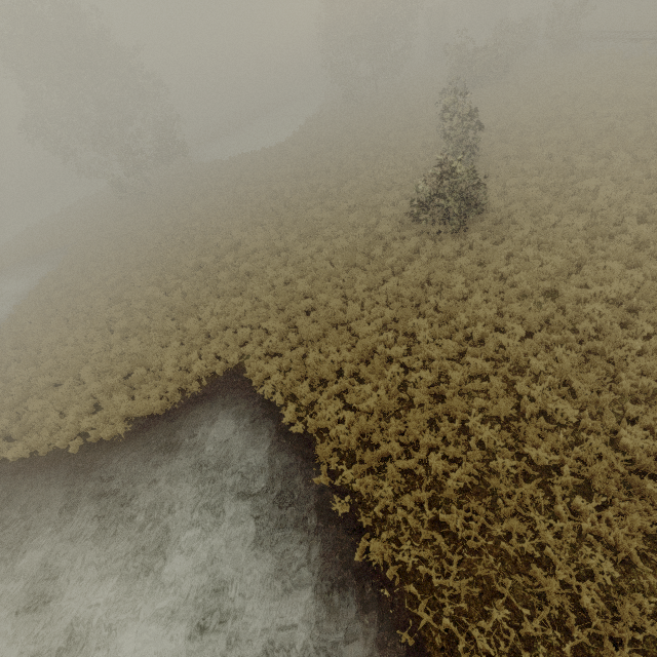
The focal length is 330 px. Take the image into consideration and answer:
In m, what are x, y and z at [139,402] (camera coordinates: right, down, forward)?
(-6.66, 2.62, 11.55)

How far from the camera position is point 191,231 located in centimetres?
2347

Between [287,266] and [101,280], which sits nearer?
[287,266]

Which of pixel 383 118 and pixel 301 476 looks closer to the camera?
pixel 301 476

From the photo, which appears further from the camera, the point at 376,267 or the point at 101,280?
the point at 101,280

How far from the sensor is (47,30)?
28828 mm

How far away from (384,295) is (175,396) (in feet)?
28.5

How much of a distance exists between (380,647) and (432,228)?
13.8 metres

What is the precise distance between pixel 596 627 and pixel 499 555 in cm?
152

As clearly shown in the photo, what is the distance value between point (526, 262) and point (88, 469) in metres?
16.2

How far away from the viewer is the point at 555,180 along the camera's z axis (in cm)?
1444

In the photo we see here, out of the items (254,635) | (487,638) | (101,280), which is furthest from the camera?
(101,280)

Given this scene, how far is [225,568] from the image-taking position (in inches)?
303

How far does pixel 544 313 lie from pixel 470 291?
255 cm

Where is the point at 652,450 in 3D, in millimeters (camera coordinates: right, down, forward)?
(6397, 2403, 6488)

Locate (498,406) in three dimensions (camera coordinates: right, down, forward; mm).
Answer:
(4117, 1878, 7961)

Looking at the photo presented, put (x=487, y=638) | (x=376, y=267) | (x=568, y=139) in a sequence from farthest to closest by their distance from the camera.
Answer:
1. (x=568, y=139)
2. (x=376, y=267)
3. (x=487, y=638)

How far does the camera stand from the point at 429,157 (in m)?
21.2

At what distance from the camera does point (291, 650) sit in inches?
248

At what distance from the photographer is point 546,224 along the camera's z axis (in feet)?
42.0
